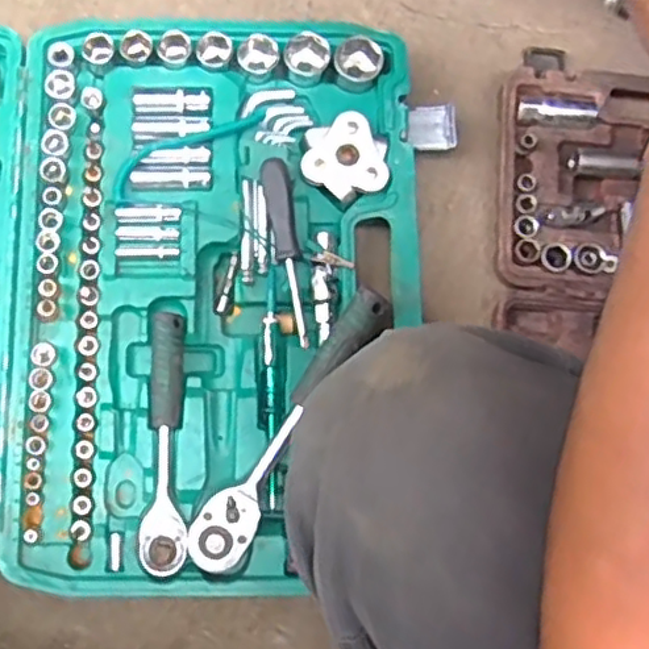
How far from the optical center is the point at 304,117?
2.069 ft

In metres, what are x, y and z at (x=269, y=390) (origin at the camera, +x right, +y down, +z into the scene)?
(-0.045, 0.051, 0.594)

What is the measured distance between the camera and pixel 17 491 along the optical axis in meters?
0.550

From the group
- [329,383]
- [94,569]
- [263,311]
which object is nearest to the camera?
[329,383]

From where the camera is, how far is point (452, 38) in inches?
27.55

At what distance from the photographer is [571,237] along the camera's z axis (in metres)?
0.655

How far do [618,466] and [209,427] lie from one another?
38.7cm

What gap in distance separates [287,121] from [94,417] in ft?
0.955

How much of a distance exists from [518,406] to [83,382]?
1.241 feet

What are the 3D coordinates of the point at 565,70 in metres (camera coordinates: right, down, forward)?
(0.217, -0.234, 0.707)

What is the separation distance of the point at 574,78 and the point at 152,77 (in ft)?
1.208

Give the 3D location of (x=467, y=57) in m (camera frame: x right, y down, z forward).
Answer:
(0.129, -0.247, 0.700)

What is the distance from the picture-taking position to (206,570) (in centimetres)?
56.6

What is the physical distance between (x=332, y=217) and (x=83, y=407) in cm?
25.3

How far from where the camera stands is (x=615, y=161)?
0.668 metres

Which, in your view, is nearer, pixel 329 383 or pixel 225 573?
pixel 329 383

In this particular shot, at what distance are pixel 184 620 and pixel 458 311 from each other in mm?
339

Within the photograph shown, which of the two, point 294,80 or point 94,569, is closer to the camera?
point 94,569

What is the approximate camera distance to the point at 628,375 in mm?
259

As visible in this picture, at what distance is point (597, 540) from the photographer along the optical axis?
0.816ft

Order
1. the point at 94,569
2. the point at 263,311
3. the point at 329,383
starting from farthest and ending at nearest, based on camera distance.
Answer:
1. the point at 263,311
2. the point at 94,569
3. the point at 329,383

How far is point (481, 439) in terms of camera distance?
1.004 feet
